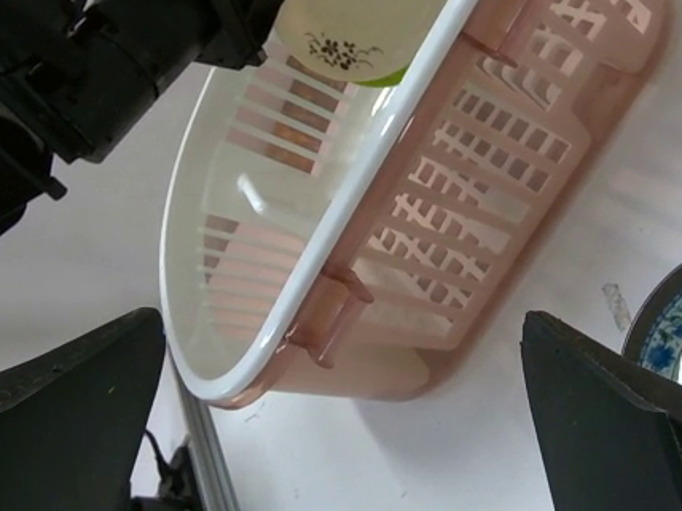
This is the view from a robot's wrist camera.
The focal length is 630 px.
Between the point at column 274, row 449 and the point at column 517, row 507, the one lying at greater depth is the point at column 274, row 449.
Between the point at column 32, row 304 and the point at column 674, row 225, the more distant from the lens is the point at column 32, row 304.
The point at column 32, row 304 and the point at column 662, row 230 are 29.6 in apart.
